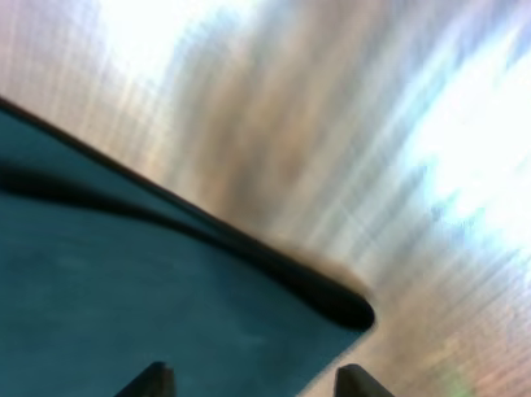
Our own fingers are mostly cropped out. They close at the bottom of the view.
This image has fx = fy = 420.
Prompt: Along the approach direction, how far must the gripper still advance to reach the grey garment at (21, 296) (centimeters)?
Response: around 5.9 cm

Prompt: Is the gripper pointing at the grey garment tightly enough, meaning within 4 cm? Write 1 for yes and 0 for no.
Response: 0

